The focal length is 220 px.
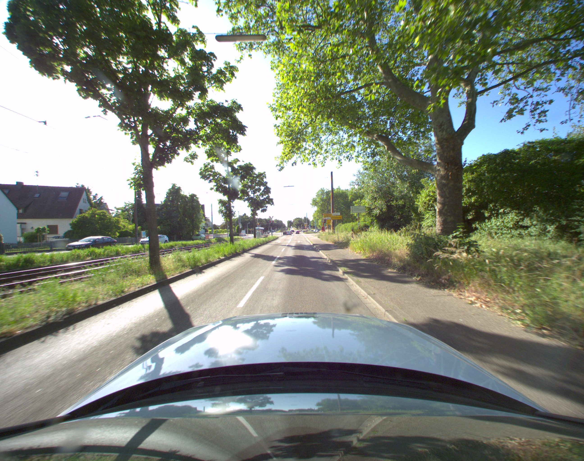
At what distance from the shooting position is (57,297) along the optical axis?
466 cm

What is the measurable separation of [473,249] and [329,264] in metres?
5.23

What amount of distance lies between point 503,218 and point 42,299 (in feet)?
55.5

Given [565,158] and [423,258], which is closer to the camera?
[423,258]

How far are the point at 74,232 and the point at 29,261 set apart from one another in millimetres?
28525

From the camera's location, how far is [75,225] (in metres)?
28.7

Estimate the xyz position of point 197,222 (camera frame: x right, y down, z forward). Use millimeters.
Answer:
(-23111, -1644, 51370)

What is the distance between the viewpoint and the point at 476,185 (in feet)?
33.3

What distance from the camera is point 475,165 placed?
1037 centimetres

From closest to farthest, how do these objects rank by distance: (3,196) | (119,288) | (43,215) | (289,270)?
1. (119,288)
2. (289,270)
3. (3,196)
4. (43,215)

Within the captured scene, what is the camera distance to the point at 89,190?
46.3m

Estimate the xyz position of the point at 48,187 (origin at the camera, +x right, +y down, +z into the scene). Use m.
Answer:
(-41.81, -7.00, 36.90)

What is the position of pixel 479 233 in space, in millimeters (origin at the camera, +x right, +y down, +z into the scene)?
(10366, 242, 12375)

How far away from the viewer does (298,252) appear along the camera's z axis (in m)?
15.5

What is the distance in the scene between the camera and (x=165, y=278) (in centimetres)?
677

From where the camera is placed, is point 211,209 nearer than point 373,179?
No

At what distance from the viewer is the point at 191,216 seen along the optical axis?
166 feet

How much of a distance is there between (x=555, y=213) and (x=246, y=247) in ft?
55.5

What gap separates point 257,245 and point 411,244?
54.9 feet

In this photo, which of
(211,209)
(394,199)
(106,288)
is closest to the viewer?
(106,288)

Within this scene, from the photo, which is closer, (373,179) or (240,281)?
(240,281)

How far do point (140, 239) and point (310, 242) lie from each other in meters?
26.8

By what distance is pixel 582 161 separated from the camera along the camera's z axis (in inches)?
326
